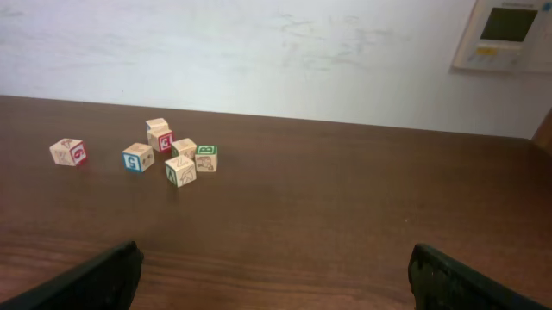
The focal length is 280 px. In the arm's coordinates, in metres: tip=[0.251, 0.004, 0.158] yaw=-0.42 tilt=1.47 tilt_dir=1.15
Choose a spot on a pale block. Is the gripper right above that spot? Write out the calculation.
Pale block: pixel (178, 166)
Where the gripper would land: below the image
Offset right in the image ~ -0.124 m
Offset up in the image ~ 0.256 m
Image right, in the arm's axes = (cos(yaw), sin(yaw)) = (cos(-0.42), sin(-0.42)) = (0.913, -0.408)
Image up, in the arm's axes = (-sin(yaw), cos(yaw)) = (0.408, 0.913)
Move = offset right * image right + offset up * image up = -0.124 * (0.913, -0.408) + 0.256 * (0.408, 0.913) = (-0.009, 0.284) m
New position = tip + move = (0.251, 0.004) + (-0.009, 0.284) = (0.242, 0.288) m
Distance to move = sqrt((-0.009)**2 + 0.284**2) = 0.284 m
Lined up (within 0.02 m)? 0.284 >= 0.02, so no
